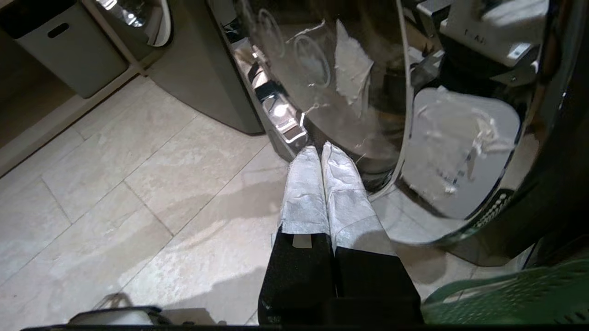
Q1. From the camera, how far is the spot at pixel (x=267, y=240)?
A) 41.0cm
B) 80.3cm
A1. B)

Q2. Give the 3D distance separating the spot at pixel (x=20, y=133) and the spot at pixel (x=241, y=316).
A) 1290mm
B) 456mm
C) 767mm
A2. A)

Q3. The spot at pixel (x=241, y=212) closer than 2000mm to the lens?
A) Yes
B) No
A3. A)

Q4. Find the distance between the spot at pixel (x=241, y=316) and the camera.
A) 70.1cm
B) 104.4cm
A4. A)

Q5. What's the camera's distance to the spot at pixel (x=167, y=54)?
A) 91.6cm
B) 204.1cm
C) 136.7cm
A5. A)

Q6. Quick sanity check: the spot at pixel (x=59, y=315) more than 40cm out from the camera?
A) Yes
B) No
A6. A)

